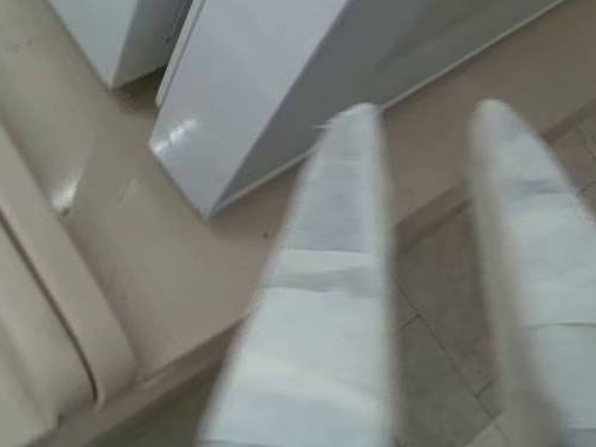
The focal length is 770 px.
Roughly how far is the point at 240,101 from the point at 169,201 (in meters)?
0.100

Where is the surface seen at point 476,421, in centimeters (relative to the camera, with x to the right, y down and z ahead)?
(33.0, 36.2, 140.8)

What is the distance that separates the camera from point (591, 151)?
1740 millimetres

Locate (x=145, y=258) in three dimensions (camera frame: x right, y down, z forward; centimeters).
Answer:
(-6.1, 1.3, 31.7)

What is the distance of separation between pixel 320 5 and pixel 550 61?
307mm

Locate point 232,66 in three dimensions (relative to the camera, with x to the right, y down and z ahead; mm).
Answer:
(-20, -48, 233)

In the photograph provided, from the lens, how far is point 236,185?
0.952 ft

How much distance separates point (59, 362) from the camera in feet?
0.864

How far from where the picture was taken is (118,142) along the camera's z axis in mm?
331

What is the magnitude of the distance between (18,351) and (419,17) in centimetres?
16.9

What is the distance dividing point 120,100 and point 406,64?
126 mm

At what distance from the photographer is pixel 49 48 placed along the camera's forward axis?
0.335 metres

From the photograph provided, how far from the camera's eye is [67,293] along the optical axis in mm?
274

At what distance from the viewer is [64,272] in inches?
10.90

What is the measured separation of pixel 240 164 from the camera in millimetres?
264

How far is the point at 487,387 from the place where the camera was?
142.2cm

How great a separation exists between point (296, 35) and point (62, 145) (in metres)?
0.154

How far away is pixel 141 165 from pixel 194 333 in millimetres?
75
